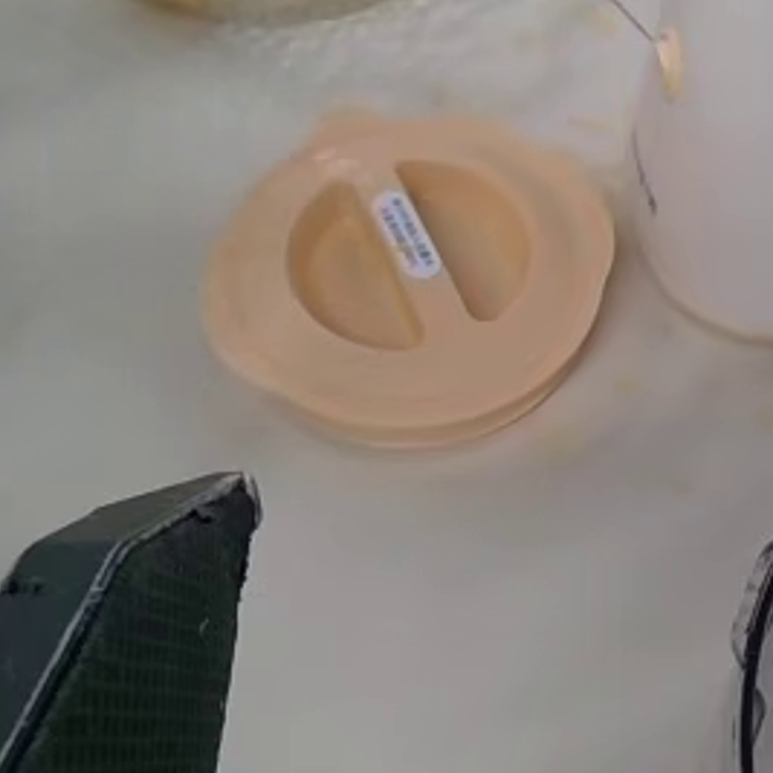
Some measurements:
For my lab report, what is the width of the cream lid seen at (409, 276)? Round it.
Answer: ~0.12 m
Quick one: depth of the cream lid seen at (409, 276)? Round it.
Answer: ~0.36 m
